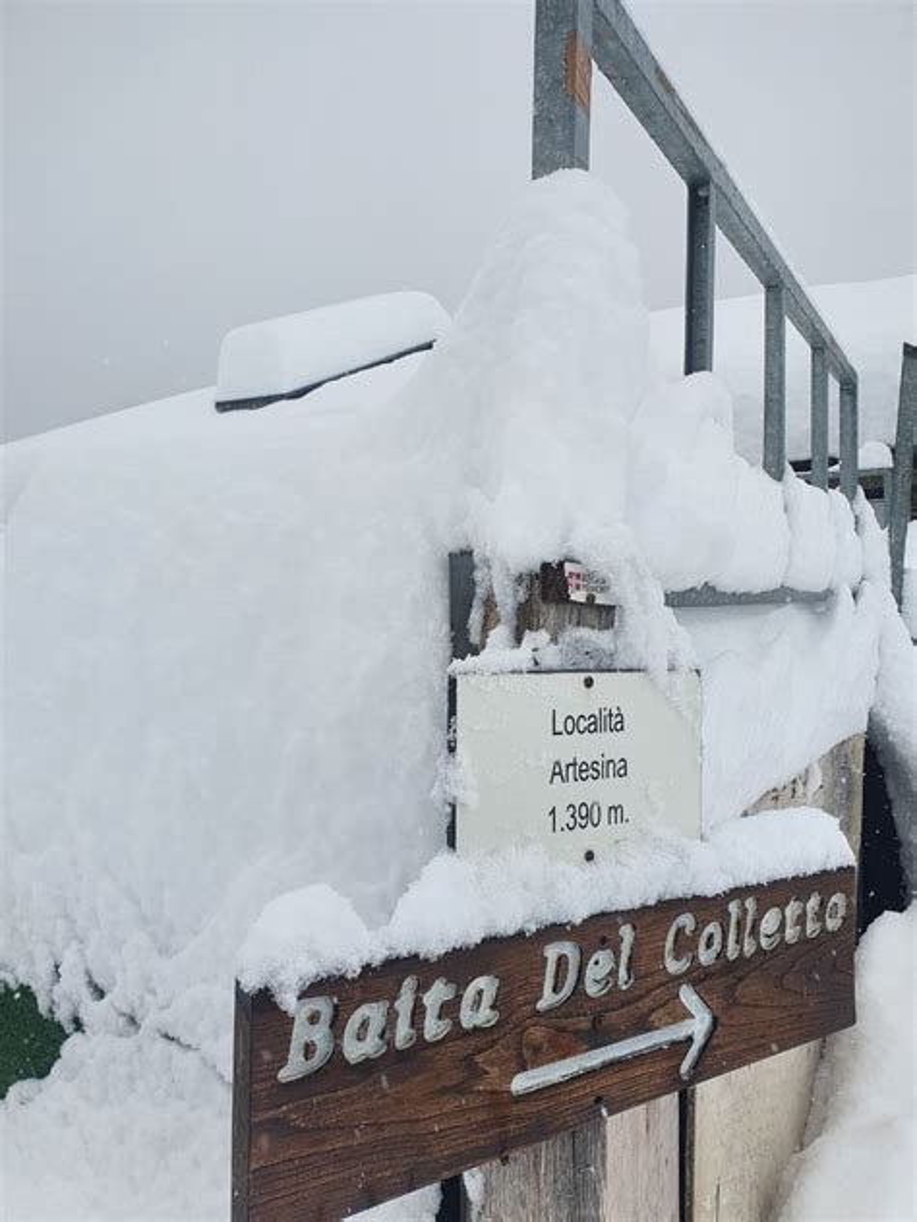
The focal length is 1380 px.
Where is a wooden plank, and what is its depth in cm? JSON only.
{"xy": [474, 1068], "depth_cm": 152.2}
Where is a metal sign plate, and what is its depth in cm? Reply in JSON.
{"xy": [575, 760], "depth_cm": 168.9}
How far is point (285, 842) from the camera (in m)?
2.241
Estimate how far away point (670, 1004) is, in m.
1.724
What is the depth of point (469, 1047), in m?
1.514
